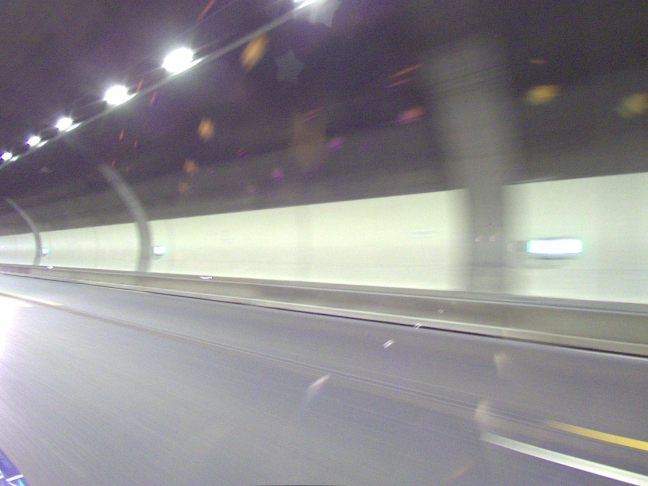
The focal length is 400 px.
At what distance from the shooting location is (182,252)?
2161 centimetres

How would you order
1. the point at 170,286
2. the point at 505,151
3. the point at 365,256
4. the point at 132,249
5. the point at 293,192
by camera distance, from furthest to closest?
the point at 132,249 > the point at 293,192 > the point at 365,256 > the point at 170,286 > the point at 505,151

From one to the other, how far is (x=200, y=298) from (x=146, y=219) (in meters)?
14.8

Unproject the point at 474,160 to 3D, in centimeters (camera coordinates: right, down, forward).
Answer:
(423, -225, 1164)

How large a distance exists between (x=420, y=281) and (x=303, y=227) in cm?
536

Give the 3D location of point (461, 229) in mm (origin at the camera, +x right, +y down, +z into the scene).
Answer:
(4115, -411, 12379)

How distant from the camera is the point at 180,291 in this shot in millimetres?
12036

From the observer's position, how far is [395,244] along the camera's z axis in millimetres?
13732

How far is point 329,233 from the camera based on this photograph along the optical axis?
1545cm

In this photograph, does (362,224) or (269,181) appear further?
(269,181)

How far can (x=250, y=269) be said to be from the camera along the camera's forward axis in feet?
59.0

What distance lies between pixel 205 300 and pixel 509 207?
8708mm

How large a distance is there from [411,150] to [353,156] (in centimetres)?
207

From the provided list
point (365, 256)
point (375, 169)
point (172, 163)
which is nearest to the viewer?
point (375, 169)

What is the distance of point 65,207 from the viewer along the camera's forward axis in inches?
1158

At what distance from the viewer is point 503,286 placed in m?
11.5

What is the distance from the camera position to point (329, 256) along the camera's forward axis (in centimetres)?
1538

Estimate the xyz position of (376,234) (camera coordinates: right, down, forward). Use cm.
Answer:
(182, -29, 1416)

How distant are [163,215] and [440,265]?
629 inches

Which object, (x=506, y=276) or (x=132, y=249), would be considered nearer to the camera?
(x=506, y=276)

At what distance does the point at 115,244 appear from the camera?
26.6 m

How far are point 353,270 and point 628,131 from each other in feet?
27.8
